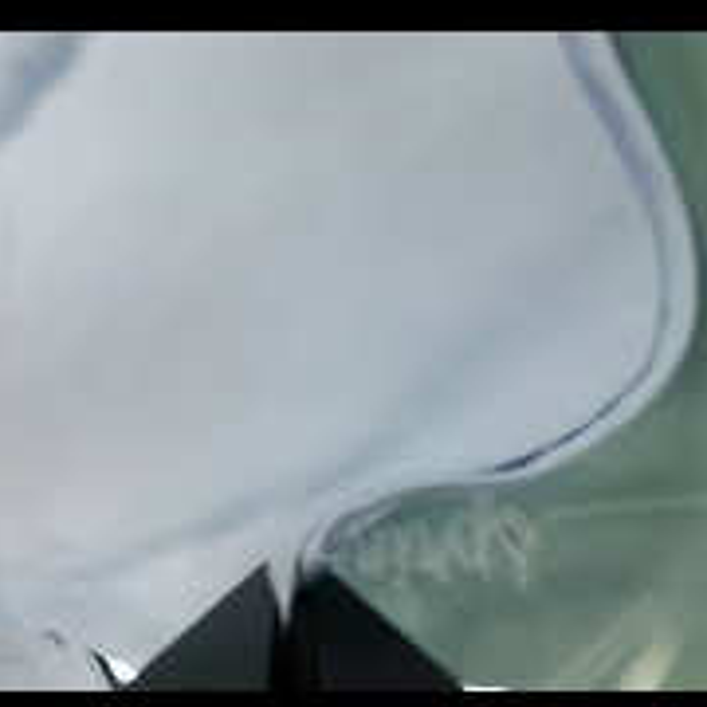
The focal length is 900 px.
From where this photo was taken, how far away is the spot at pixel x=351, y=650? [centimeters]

14.3 cm.

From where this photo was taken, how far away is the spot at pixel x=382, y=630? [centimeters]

15.2 cm.

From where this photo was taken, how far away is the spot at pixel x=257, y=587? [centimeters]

17.2 cm.

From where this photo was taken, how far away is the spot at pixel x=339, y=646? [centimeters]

14.5 cm.

